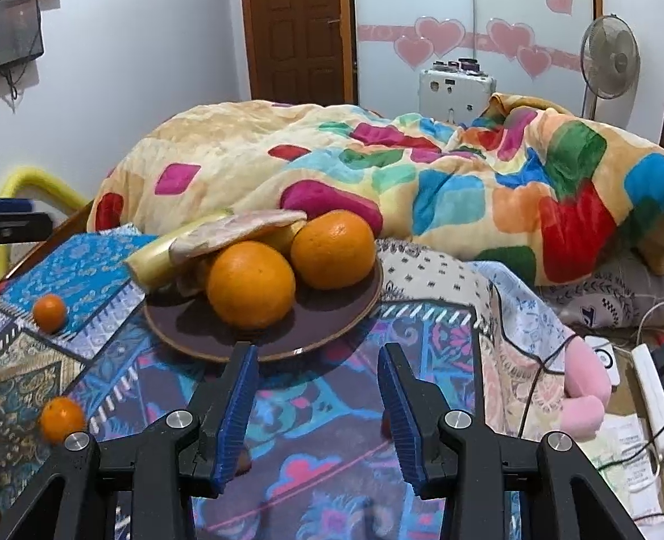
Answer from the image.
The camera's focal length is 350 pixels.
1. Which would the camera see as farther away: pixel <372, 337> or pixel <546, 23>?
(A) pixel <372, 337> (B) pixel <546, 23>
B
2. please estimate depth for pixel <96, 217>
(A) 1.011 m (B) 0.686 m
B
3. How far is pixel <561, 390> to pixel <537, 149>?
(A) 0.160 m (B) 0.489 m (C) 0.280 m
B
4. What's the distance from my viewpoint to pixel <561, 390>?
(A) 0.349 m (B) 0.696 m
A
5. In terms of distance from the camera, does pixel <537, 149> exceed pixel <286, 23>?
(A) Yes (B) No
B
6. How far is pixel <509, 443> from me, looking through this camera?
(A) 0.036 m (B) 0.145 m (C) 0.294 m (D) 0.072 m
D
